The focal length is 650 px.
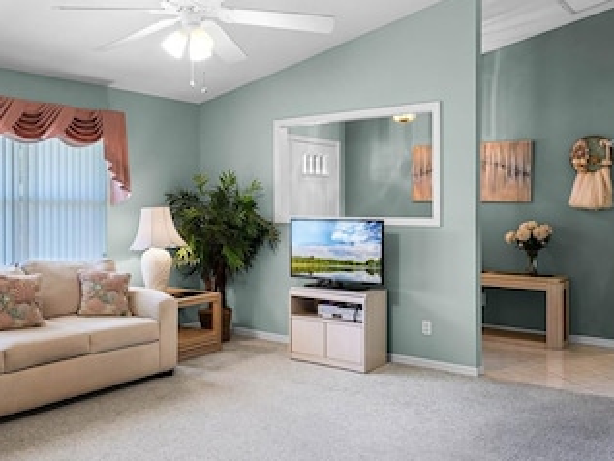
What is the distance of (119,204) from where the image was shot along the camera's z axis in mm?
5827

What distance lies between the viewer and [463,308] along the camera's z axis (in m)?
5.30

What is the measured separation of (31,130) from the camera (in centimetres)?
490

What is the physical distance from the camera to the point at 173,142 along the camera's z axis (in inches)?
251

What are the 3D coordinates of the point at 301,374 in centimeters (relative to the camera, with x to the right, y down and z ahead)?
(-7, 110, 509)

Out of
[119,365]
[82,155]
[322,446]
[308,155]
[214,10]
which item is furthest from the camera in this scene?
[308,155]

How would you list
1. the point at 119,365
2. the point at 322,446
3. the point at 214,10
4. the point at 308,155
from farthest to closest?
the point at 308,155
the point at 119,365
the point at 322,446
the point at 214,10

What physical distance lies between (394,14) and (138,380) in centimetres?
348

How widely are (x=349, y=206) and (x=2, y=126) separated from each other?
438 cm

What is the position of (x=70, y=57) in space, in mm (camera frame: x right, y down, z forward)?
(-1861, -1369, 4854)

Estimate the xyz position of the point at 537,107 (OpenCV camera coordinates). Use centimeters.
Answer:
(223, -123, 682)

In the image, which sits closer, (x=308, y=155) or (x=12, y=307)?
(x=12, y=307)

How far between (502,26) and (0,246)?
4809 mm

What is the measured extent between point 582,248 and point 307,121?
2928 mm

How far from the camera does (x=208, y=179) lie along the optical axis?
258 inches

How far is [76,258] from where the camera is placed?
5.43m

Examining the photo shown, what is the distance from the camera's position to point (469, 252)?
527 cm

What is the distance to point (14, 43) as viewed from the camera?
14.4 feet

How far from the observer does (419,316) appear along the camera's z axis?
5517 millimetres

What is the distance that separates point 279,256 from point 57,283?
221 centimetres

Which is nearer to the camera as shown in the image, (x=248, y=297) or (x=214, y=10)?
(x=214, y=10)

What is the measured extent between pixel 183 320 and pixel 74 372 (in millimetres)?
2375

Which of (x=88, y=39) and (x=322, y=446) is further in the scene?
(x=88, y=39)
